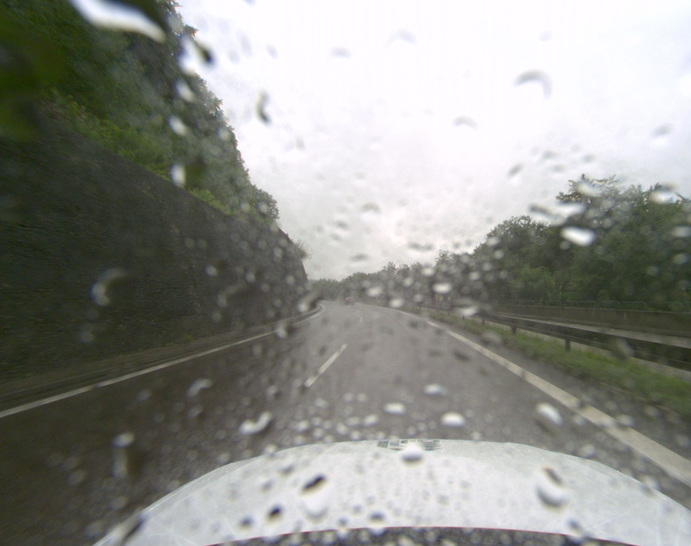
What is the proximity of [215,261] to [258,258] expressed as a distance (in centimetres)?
734

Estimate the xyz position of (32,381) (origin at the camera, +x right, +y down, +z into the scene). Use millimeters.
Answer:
(-5593, 1999, 7863)

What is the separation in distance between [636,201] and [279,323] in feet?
116

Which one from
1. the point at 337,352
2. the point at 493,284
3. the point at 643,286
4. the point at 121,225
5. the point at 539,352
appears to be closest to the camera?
the point at 539,352

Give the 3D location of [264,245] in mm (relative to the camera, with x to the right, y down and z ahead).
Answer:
(-5388, -1803, 28478)

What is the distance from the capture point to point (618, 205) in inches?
1351

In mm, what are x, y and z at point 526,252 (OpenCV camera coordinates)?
(26016, -2856, 51022)

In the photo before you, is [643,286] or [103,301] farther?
[643,286]

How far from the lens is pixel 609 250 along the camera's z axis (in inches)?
1080

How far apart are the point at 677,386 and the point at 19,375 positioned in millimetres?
11081

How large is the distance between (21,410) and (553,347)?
1006cm

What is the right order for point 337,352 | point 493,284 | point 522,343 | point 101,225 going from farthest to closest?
point 493,284
point 101,225
point 337,352
point 522,343

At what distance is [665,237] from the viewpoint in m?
19.3

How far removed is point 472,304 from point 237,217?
2841 centimetres

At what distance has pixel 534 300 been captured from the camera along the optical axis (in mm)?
31936

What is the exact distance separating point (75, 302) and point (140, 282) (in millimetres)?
2629

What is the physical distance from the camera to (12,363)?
7968mm

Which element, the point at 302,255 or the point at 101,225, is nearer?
the point at 101,225

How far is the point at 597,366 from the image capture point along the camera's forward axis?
5999 mm

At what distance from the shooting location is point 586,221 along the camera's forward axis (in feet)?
125

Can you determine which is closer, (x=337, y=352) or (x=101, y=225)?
(x=337, y=352)

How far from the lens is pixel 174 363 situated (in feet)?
33.8

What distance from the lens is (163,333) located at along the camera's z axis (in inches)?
505
